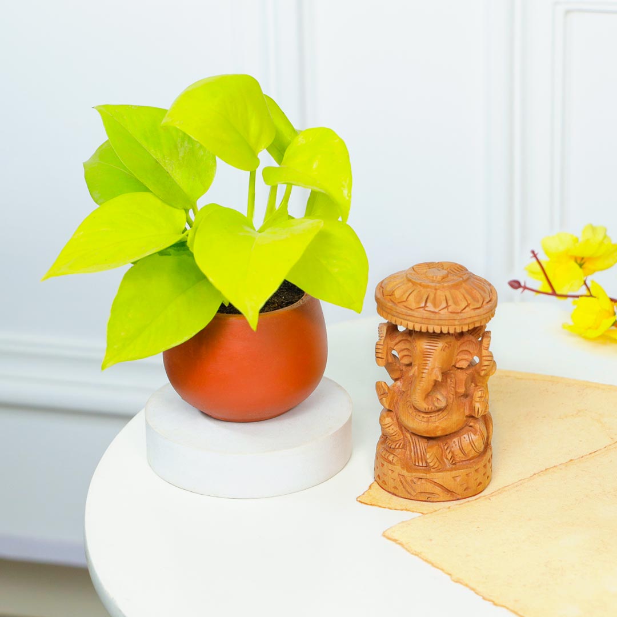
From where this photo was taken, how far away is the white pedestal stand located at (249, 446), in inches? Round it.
24 in
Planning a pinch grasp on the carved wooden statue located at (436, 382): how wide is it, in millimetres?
49 mm
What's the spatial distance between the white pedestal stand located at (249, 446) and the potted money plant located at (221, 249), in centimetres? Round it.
11 cm
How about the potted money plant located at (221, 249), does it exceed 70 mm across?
Yes
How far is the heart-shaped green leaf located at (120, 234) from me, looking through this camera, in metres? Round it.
0.58 m
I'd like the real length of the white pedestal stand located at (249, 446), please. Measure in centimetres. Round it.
10 cm
